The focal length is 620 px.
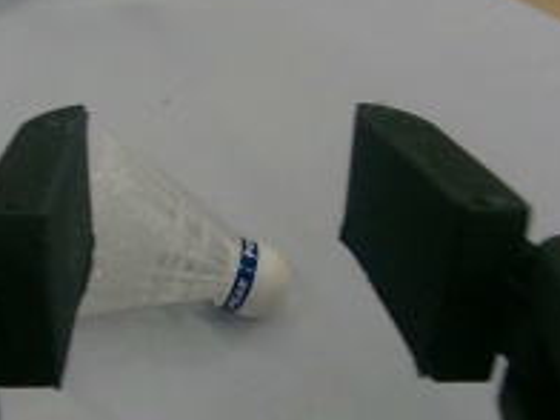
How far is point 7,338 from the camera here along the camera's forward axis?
76 millimetres

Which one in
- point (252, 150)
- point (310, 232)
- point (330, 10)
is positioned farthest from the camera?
point (330, 10)

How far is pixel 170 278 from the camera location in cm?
21.3

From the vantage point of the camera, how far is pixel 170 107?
0.281 metres

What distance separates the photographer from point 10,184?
0.257 feet

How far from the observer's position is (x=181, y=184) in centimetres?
25.7

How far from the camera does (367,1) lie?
1.162 ft

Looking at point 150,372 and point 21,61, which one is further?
point 21,61

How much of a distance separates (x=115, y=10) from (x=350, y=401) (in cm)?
22.4

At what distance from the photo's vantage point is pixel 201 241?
21.5 centimetres

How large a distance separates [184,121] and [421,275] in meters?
0.205

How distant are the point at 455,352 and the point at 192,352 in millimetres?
141

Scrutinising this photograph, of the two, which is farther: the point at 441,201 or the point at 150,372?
the point at 150,372

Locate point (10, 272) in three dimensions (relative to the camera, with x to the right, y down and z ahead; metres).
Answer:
(-0.033, 0.008, 0.074)

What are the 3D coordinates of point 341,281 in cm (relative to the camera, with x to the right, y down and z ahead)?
(2.2, 2.7, 24.4)

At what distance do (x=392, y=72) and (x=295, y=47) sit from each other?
0.050 meters

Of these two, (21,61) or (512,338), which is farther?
(21,61)

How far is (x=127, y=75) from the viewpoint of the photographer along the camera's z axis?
28.9cm

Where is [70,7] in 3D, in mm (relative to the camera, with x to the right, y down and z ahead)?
(-111, -108, 311)

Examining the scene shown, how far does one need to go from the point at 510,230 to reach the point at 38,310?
59 millimetres

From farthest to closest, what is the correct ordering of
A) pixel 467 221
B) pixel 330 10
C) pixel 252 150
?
pixel 330 10
pixel 252 150
pixel 467 221

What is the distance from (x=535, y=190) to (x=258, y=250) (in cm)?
13.9

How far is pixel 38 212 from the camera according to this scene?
0.073m
